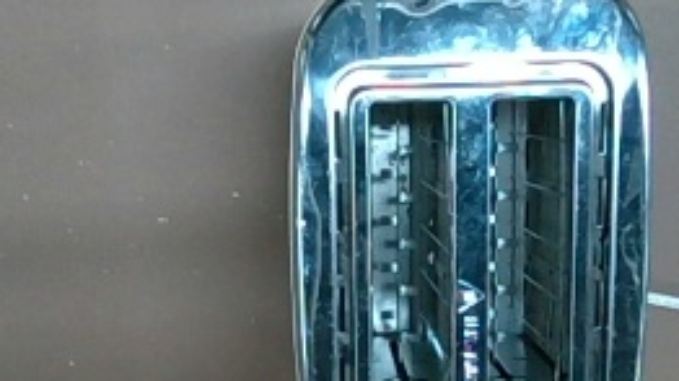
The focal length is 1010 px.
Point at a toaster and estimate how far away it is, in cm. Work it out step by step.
Location: (470, 273)
Edges: (291, 251), (646, 251)
Size in pixels = 646 - 291 = 355 px
Physical size: about 15.4 cm
Depth = focal length * physical size / size in pixels = 1010 * 15.4 / 355 = 43.8 cm
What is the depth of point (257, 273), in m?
0.63
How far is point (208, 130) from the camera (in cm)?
61.2
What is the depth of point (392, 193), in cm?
52.3
